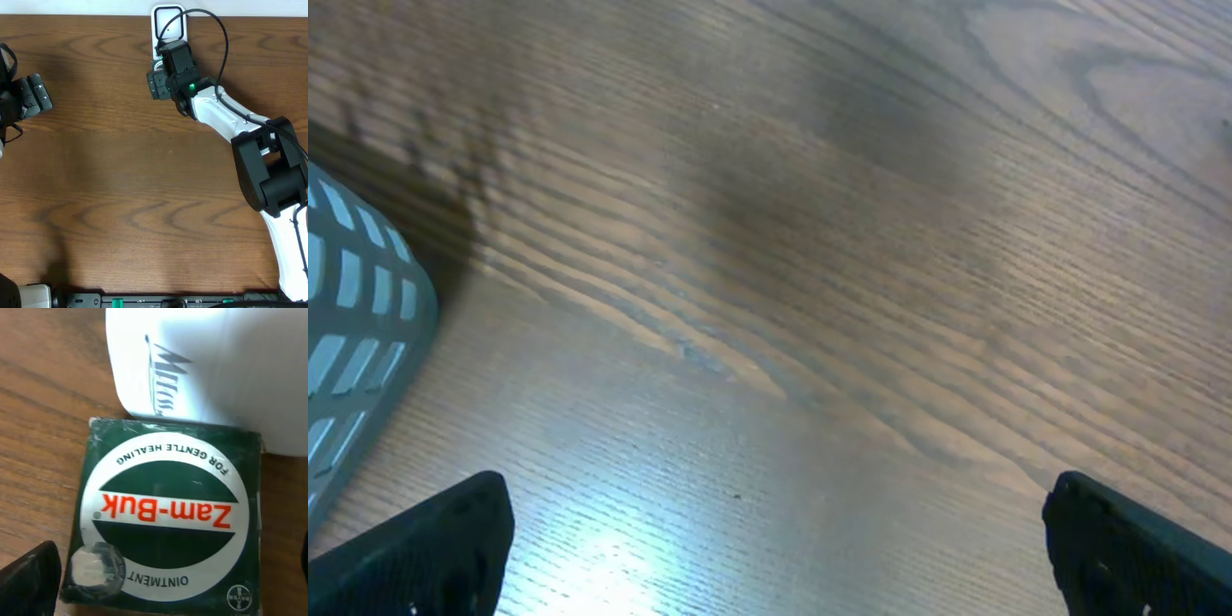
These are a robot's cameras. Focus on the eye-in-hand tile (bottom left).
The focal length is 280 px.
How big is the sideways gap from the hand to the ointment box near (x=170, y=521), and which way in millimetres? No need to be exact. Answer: 1 mm to the left
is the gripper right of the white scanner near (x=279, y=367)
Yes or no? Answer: No
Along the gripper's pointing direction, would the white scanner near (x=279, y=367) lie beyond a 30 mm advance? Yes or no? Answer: No
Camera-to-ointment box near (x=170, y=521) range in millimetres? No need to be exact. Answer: 89 mm
